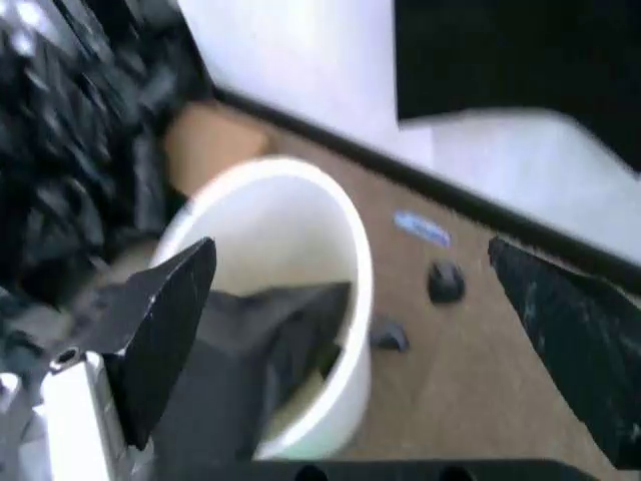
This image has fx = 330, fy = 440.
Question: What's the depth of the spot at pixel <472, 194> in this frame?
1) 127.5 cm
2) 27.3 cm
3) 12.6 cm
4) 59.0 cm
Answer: 4)

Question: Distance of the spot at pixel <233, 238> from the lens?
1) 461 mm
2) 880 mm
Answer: 1)

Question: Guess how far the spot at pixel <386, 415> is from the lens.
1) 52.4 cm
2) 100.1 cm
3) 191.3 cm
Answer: 1)

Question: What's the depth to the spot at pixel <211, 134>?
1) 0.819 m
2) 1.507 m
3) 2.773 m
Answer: 1)

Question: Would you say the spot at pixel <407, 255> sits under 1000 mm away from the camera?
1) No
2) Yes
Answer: 2)

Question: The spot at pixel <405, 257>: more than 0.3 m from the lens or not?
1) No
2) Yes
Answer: 2)

